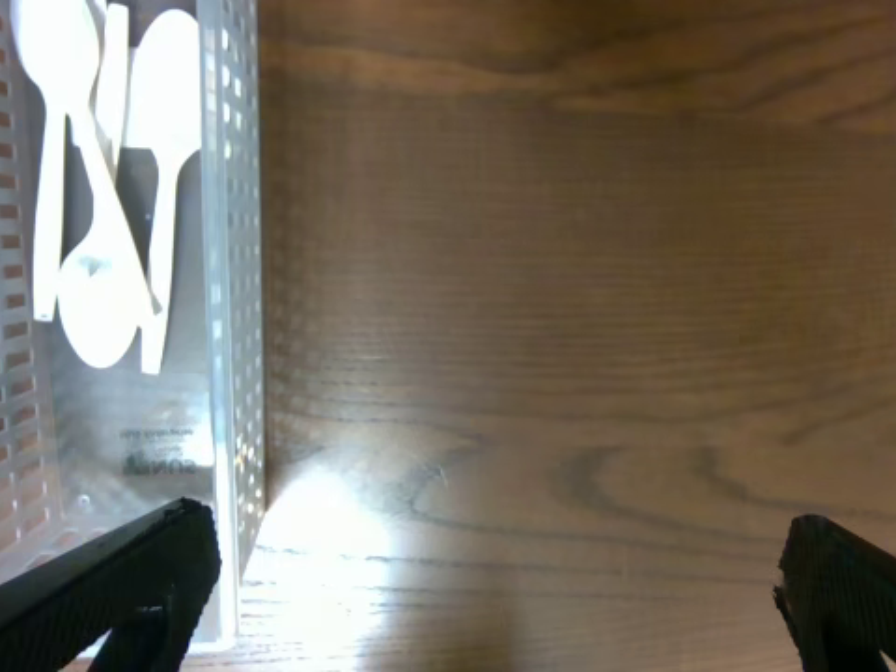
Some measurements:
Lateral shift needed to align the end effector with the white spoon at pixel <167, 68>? 153 millimeters left
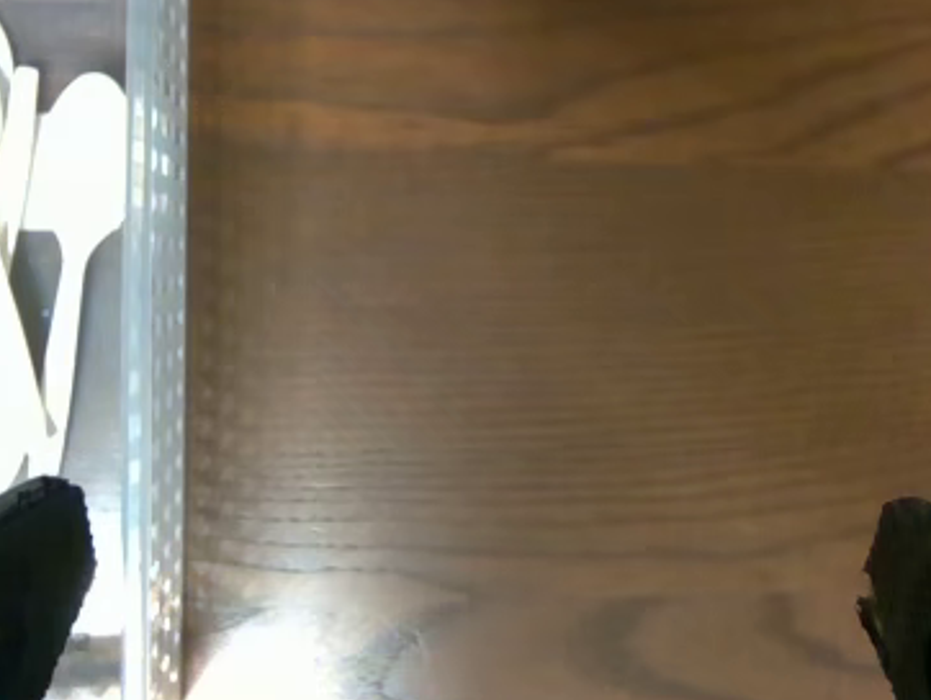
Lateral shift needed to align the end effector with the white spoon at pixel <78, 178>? 153 millimeters left
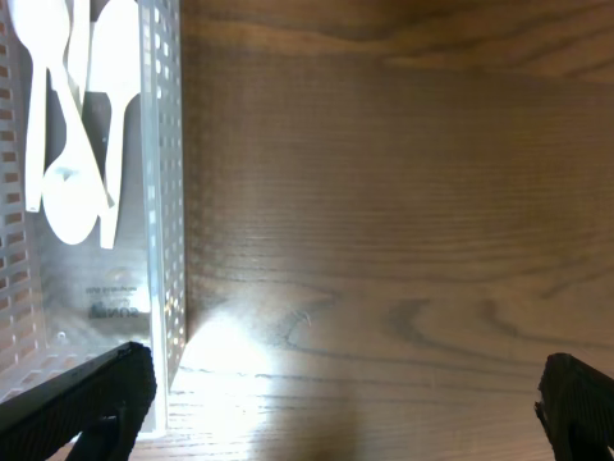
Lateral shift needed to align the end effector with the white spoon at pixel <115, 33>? 153 millimeters left
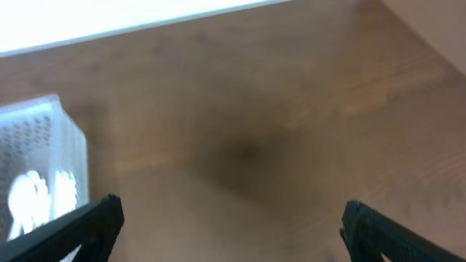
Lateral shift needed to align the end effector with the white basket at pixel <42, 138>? 291 millimeters left
